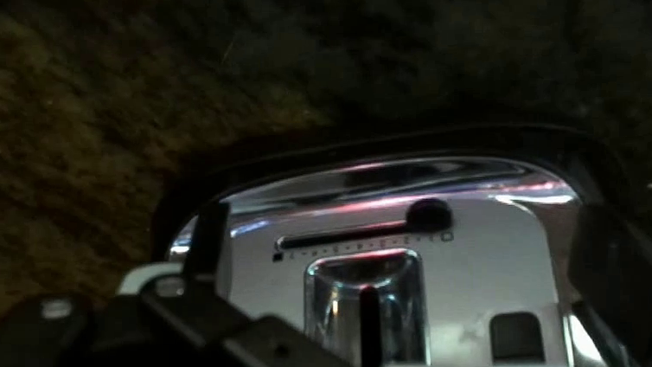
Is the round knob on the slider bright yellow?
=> No, it is black.
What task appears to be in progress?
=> The gripper appears to be approaching the controls of a toaster.
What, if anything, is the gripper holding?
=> The gripper does not appear to be holding anything.
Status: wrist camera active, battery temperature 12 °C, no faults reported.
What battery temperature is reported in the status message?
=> The reported battery temperature is 12 °C.
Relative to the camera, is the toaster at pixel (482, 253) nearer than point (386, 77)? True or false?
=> true
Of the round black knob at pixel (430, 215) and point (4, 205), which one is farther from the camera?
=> I'd go with point (4, 205).
